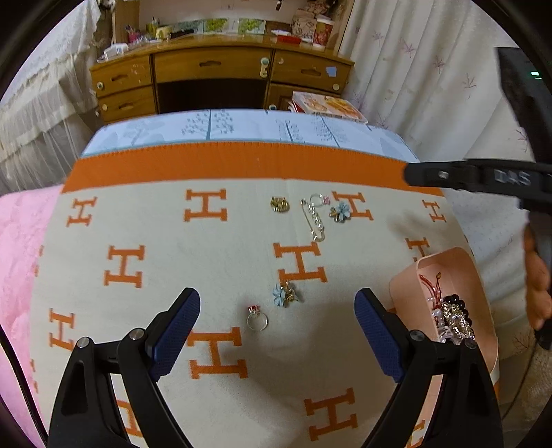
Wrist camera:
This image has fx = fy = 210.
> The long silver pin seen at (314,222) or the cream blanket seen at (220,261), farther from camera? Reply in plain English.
The long silver pin is further away.
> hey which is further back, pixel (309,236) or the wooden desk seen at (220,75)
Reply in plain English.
The wooden desk seen at (220,75) is the farther one.
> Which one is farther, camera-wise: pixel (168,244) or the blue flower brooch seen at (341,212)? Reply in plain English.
The blue flower brooch seen at (341,212) is more distant.
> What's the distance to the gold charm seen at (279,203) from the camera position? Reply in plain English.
It's about 9.0 inches away.
